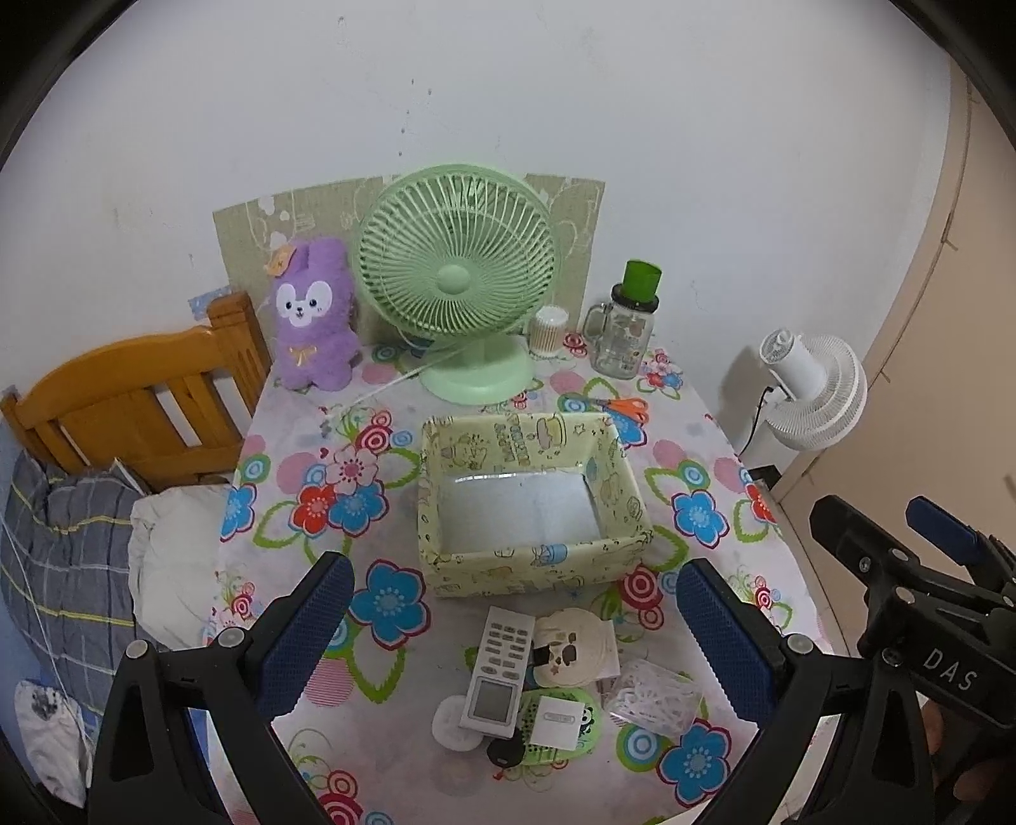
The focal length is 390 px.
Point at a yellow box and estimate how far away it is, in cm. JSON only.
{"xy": [516, 442], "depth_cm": 41.6}
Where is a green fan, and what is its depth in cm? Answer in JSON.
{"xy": [456, 256], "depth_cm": 33.2}
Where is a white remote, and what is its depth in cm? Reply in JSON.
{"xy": [502, 657], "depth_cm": 30.2}
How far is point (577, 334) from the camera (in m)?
0.684
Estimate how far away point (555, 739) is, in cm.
24.9
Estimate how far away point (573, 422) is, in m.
0.409
